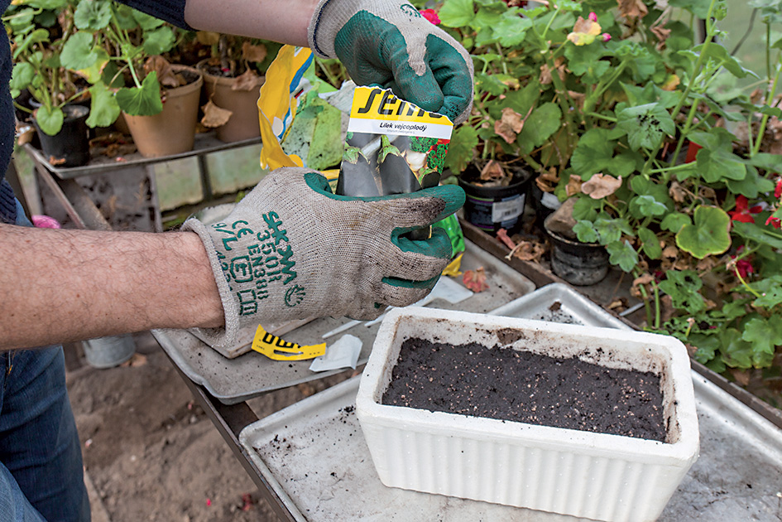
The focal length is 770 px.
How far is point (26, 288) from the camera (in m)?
0.50
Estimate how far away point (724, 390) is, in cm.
68.6
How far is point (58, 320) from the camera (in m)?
0.51
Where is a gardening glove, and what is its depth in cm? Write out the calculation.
Pixel: (321, 252)
Endpoints: (212, 267), (445, 234)
Apparent size = sqrt((445 - 212)^2 + (267 - 234)^2) = 235 px
Actual size: about 18.3 cm
Depth = focal length * actual size / apparent size = 770 * 18.3 / 235 = 60.0 cm
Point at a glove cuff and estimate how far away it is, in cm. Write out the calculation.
Pixel: (224, 291)
Endpoints: (194, 218), (227, 347)
Apparent size = sqrt((227 - 194)^2 + (347 - 218)^2) = 133 px
Actual size: about 9.8 cm
Depth = focal length * actual size / apparent size = 770 * 9.8 / 133 = 56.7 cm
